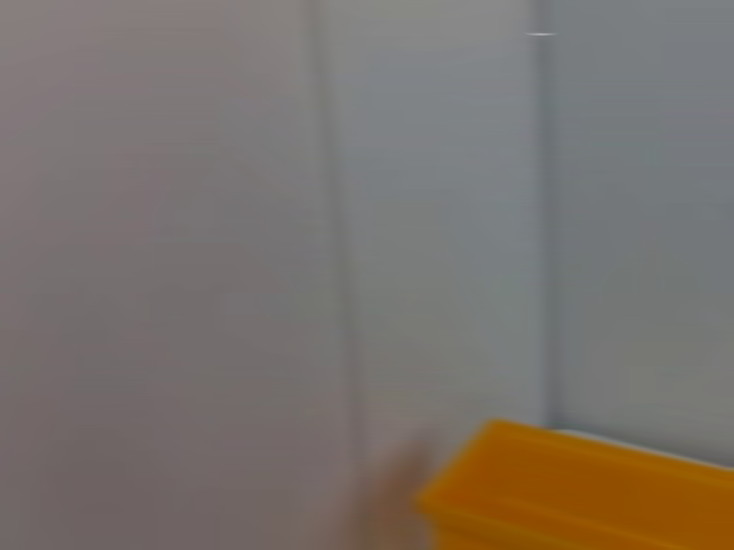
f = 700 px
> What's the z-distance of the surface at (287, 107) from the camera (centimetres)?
44.1 centimeters.
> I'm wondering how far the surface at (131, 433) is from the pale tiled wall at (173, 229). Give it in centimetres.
10.7 centimeters.
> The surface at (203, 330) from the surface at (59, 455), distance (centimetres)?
9.9 centimeters.
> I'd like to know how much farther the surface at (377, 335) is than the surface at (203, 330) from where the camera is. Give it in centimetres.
18.6 centimeters.
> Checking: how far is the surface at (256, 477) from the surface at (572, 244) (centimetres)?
44.9 centimeters.
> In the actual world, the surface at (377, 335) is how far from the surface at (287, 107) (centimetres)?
21.6 centimeters.
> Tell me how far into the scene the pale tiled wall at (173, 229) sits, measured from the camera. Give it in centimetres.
36.3 centimeters.
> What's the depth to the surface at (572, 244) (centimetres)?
74.9 centimeters.
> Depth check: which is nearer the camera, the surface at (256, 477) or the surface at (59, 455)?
The surface at (59, 455).
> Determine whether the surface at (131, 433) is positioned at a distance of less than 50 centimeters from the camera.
Yes.
